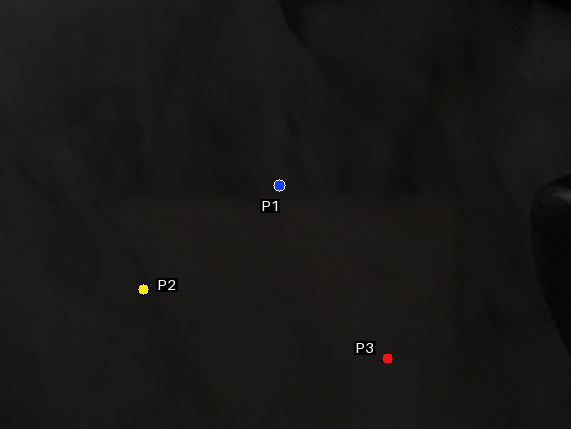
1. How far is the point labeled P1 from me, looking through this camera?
86 centimetres.
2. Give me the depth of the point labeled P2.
83 centimetres.
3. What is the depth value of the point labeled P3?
79 centimetres.
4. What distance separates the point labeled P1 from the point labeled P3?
20 centimetres.
